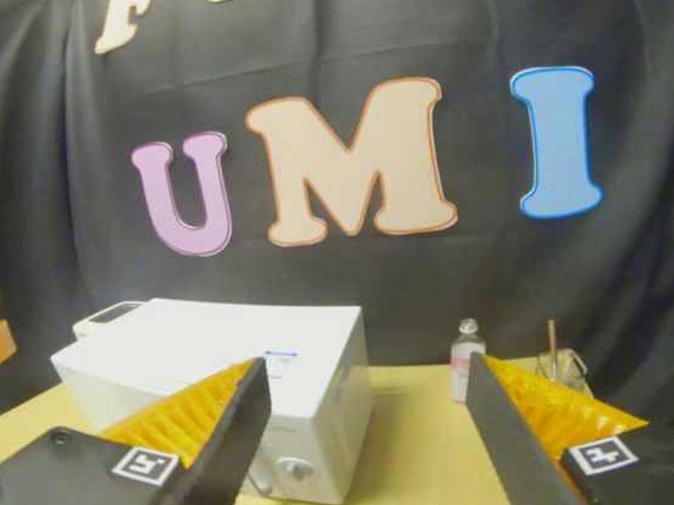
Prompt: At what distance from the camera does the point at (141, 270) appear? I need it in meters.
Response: 0.911 meters

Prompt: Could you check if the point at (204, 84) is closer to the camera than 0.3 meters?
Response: no

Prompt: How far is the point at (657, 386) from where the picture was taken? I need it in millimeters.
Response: 633 millimeters

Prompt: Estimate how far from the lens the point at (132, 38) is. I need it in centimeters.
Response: 70.5 centimeters

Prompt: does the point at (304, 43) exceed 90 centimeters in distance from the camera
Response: no

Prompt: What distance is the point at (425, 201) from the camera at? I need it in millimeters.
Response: 665 millimeters

